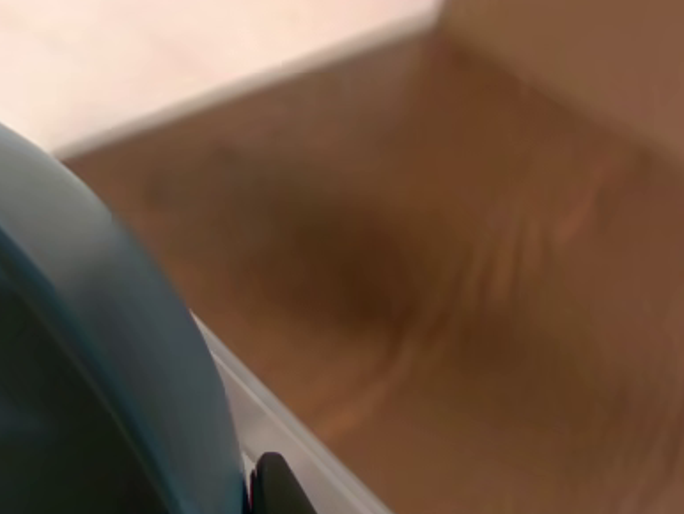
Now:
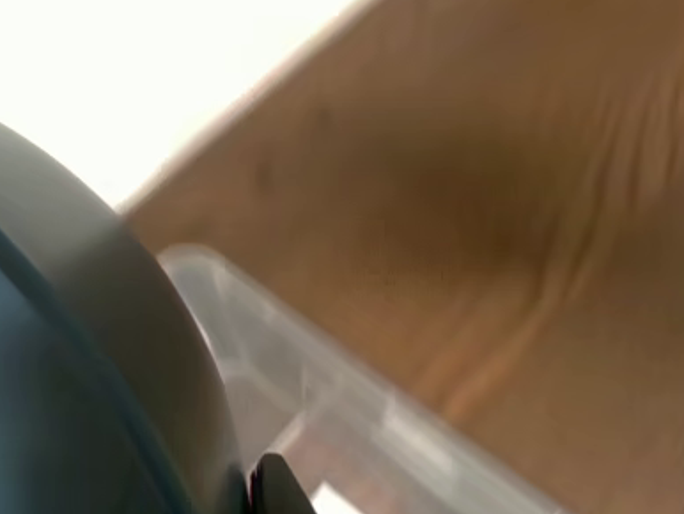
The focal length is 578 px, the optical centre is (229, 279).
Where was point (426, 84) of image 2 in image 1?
[325, 156]
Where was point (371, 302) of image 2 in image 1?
[237, 330]
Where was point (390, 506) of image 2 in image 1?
out of view
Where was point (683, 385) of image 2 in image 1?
[505, 465]
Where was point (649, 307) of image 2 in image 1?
[485, 390]
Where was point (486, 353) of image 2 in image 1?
[338, 402]
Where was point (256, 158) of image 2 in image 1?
[152, 172]
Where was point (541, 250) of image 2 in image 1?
[402, 321]
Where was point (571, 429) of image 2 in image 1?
[405, 489]
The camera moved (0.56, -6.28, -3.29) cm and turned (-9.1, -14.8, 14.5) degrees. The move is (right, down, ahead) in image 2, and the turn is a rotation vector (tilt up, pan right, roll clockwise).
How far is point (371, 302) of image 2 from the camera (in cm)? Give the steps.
Match in image 1: (237, 330)
Lens distortion: small
Corrected for the turn = (237, 330) rotated by (9.1, 14.8, -14.5) degrees = (390, 215)
Disparity in y = 215 - 302 = -87 px
Pixels from centre = 215 - 279 = -64 px
Depth = (focal length × move down - pixels from centre × move ahead) / disparity = (578 × (-6.28) - (-64) × (-3.29)) / (-87) = (-3629.84 - 210.56) / (-87) = -3840.4 / (-87) = 44.1 cm
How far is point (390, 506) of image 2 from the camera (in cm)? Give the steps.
Match in image 1: out of view, so can't triangulate
Estimated depth ≈ 37.0 cm
